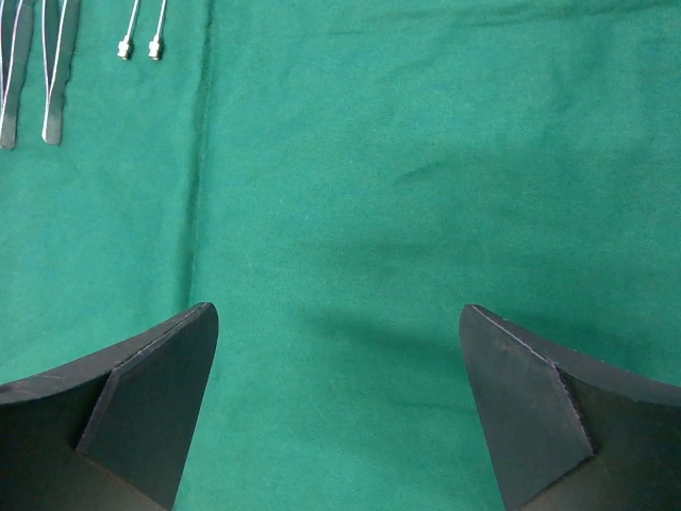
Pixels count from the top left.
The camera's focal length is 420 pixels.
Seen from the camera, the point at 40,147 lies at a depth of 0.272m.
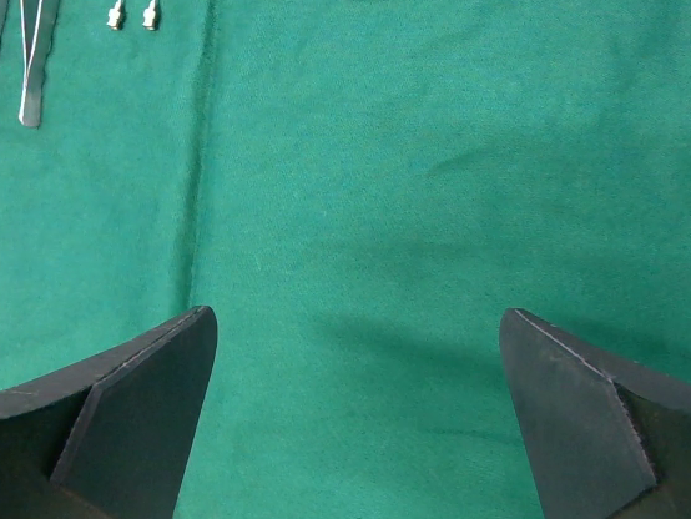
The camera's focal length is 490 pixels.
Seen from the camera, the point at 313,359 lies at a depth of 0.227m.
